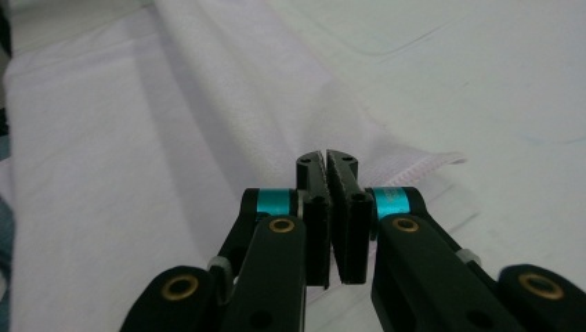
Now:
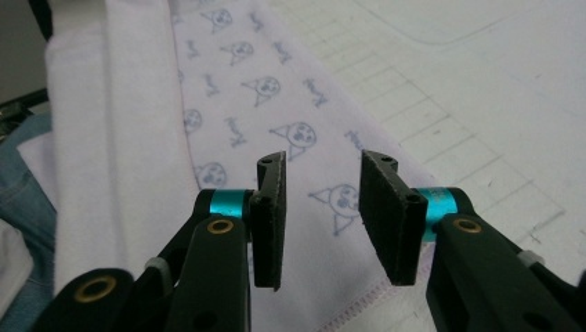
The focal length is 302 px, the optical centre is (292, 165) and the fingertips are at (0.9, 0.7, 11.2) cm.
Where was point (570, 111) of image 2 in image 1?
[491, 117]
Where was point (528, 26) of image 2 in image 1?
[460, 35]
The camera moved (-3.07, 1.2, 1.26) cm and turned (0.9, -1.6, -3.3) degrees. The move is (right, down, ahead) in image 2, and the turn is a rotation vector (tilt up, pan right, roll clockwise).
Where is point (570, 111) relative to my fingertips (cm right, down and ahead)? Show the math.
Same point in image 1: (491, 117)
Lens distortion: small
Without the rotation = (491, 117) rotated by (-0.9, 1.6, 3.3) degrees = (505, 133)
Parallax in x = 505 - 570 = -65 px
Pixels from centre = 505 - 292 = 213 px
Depth = (focal length * move right - pixels from centre * move ahead) / parallax = (302 * (-3.07) - 213 * 1.26) / (-65) = (-927.14 - 268.38) / (-65) = -1195.52 / (-65) = 18.4 cm
Right of the camera ≈ 17.1 cm
Down from the camera ≈ -3.4 cm
From the fingertips = (right, down, depth) - fingertips = (17.1, -3.4, 18.4) - (0.9, 0.7, 11.2) = (16.2, -4.1, 7.2) cm
Would closing now pinch that exact spot? no
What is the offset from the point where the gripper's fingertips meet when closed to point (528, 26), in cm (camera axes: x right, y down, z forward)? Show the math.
Same point in image 1: (460, 35)
Lens distortion: small
Without the rotation = (460, 35) rotated by (-0.9, 1.6, 3.3) degrees = (477, 49)
Parallax in x = 477 - 528 = -51 px
Pixels from centre = 477 - 292 = 185 px
Depth = (focal length * move right - pixels from centre * move ahead) / parallax = (302 * (-3.07) - 185 * 1.26) / (-51) = (-927.14 - 233.1) / (-51) = -1160.24 / (-51) = 22.7 cm
Right of the camera ≈ 18.0 cm
Down from the camera ≈ -10.6 cm
From the fingertips = (right, down, depth) - fingertips = (18.0, -10.6, 22.7) - (0.9, 0.7, 11.2) = (17.1, -11.3, 11.5) cm
Would closing now pinch that exact spot? no
